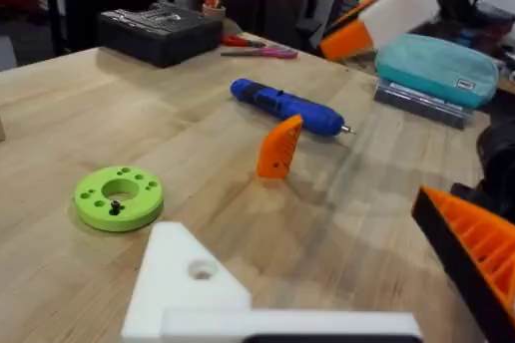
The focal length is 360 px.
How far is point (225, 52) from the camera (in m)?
0.83
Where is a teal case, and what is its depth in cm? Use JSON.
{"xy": [424, 63], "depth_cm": 75.0}
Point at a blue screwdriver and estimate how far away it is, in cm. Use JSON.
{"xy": [324, 123], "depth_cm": 57.2}
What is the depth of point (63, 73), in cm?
61.7
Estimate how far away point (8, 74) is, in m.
0.58
